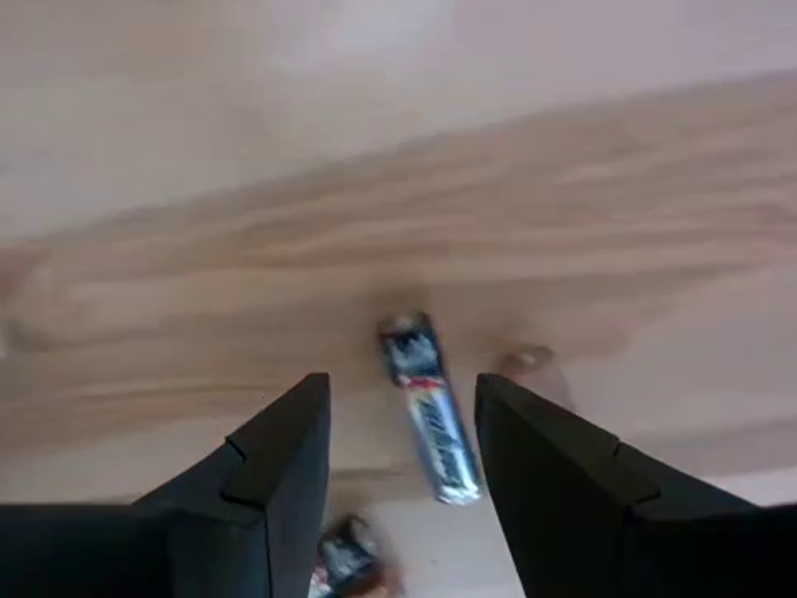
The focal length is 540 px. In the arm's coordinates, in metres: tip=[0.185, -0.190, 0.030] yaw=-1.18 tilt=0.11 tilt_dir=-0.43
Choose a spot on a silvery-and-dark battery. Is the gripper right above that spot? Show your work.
Silvery-and-dark battery: pixel (430, 416)
Where the gripper would land: (383, 359)
Offset right in the image: about 0.011 m
Offset up in the image: about -0.013 m
Image right, in the arm's axes = (cos(yaw), sin(yaw)) = (cos(-1.18), sin(-1.18)) = (0.381, -0.925)
Image up, in the arm's axes = (-sin(yaw), cos(yaw)) = (0.925, 0.381)
Move = offset right * image right + offset up * image up = 0.011 * (0.381, -0.925) + (-0.013) * (0.925, 0.381) = (-0.008, -0.015) m
New position = tip + move = (0.185, -0.190) + (-0.008, -0.015) = (0.177, -0.205) m
Distance to move = sqrt((-0.008)^2 + (-0.015)^2) = 0.017 m
Lined up (within 0.02 m)? 0.017 < 0.02, so yes
